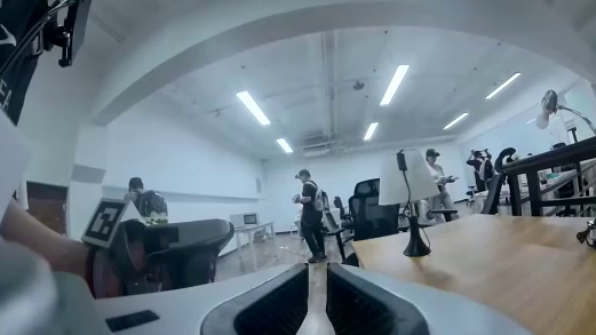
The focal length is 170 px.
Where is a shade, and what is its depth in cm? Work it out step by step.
Pixel: (392, 188)
Endpoints: (380, 182), (428, 171)
Size in the image = sqrt((428 - 380)**2 + (182 - 171)**2) = 49 px
Actual size ~ 16.4 cm
Depth = focal length * actual size / size in the image = 170 * 16.4 / 49 = 56.9 cm
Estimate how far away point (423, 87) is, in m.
3.92
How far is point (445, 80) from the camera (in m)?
3.60
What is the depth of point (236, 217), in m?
2.89
